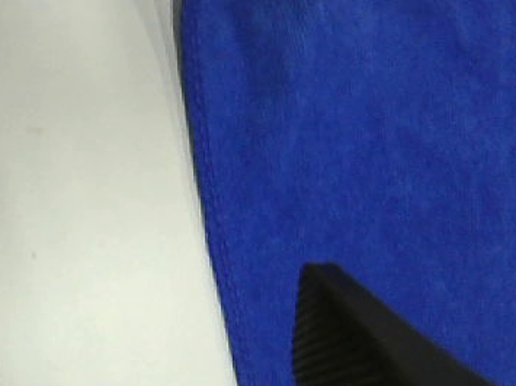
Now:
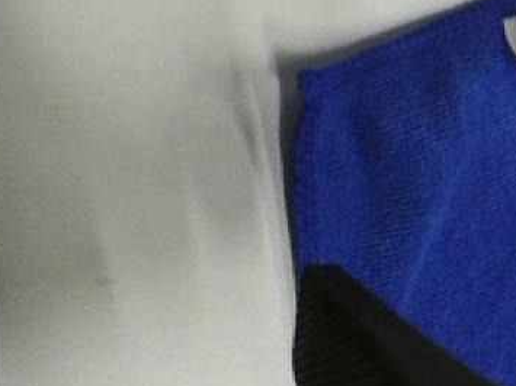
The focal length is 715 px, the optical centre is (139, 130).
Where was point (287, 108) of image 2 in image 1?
out of view
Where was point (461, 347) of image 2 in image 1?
[336, 214]
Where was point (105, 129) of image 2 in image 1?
[25, 4]
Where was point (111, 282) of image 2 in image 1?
[32, 128]
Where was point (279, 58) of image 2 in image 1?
out of view
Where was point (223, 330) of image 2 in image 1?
[127, 178]
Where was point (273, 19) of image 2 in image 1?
out of view
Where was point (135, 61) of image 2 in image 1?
out of view
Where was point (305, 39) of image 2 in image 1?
out of view
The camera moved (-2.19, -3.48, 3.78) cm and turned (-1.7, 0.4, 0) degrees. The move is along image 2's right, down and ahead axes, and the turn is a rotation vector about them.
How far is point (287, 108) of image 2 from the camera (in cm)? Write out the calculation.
In image 1: out of view, so can't triangulate
Depth: about 14.5 cm
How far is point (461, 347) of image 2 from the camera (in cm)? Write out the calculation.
In image 1: (336, 214)
Lens distortion: small
Corrected for the turn = (336, 214) rotated by (1.7, -0.4, 0) degrees = (330, 192)
Disparity in y = 192 - 347 = -155 px
Pixels from centre = 192 - 130 = 62 px
Depth = (focal length * move down - pixels from centre * move ahead) / disparity = (715 * (-3.48) - 62 * 3.78) / (-155) = (-2488.2 - 234.36) / (-155) = -2722.56 / (-155) = 17.6 cm
